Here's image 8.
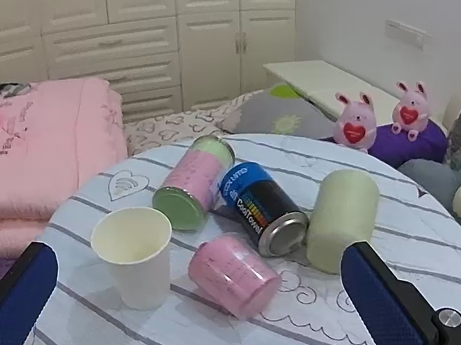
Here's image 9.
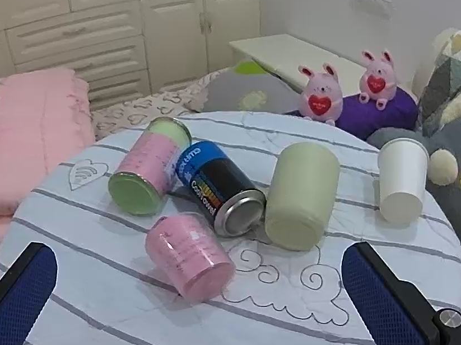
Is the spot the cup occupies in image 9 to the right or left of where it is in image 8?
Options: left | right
right
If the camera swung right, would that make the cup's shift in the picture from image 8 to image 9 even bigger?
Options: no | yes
no
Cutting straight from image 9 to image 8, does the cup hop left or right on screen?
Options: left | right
left
